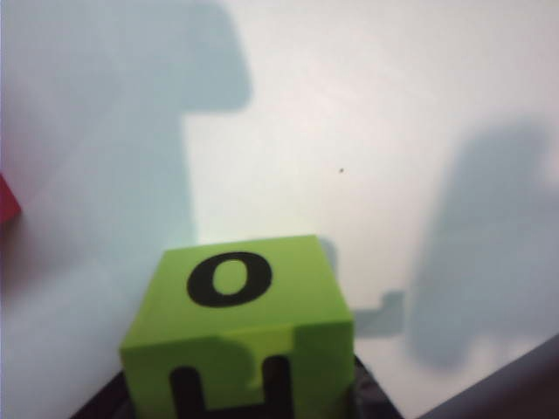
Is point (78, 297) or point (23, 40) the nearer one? Point (23, 40).
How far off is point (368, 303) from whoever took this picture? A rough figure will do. Approx. 145 mm.
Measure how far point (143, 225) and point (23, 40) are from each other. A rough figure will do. Approx. 61 mm.
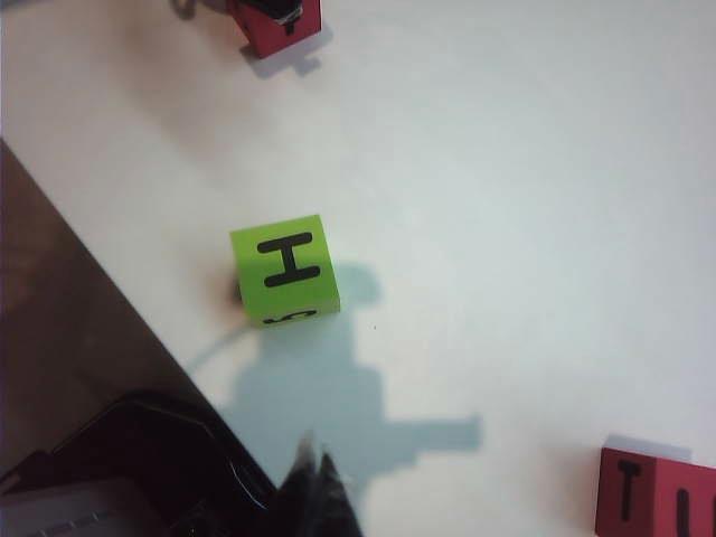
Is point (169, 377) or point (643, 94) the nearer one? Point (643, 94).
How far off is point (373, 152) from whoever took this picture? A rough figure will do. Approx. 349 mm.
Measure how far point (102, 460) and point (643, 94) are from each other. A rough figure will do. Approx. 940 mm.
